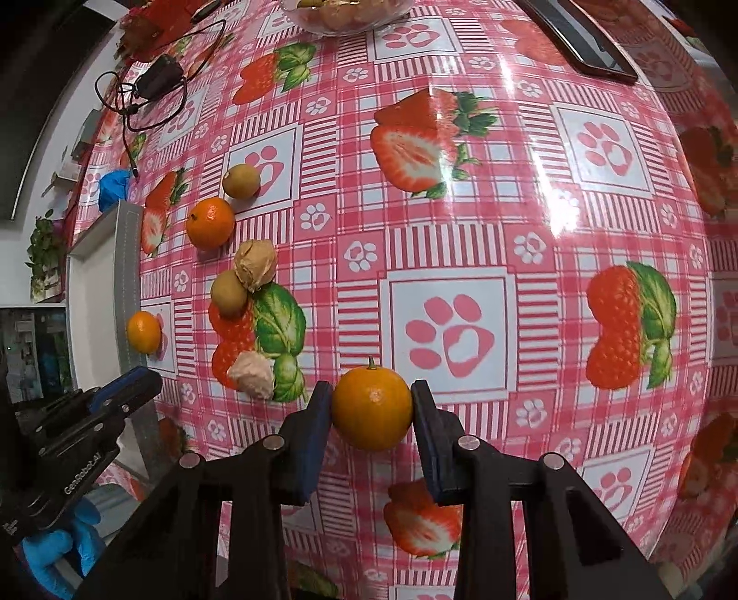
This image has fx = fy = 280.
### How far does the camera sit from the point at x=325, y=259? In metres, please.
0.168

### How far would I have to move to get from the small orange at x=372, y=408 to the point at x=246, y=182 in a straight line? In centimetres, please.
16.2

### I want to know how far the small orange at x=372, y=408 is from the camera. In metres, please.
0.103

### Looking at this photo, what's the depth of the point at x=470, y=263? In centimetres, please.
14.8

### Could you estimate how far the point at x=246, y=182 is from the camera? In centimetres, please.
16.4

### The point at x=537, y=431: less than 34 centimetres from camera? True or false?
true

